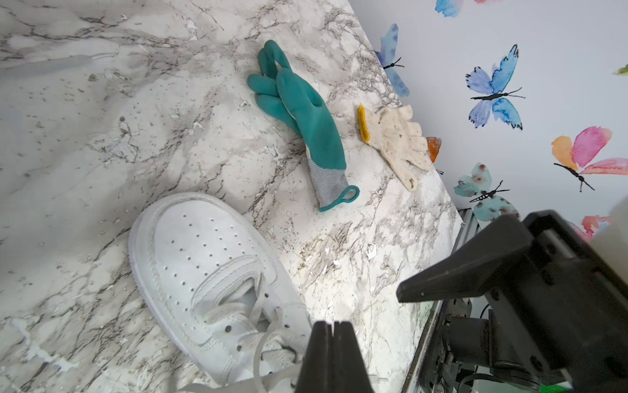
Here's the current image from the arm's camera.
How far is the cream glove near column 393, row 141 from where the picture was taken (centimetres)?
44.3 centimetres
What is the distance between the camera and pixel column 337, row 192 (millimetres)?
339 millimetres
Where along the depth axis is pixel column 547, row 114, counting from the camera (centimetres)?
42.1 centimetres
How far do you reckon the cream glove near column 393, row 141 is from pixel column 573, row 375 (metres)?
0.380 metres
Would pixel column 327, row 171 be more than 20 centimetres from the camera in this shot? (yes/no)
Yes
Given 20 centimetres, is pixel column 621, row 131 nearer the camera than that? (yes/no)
No
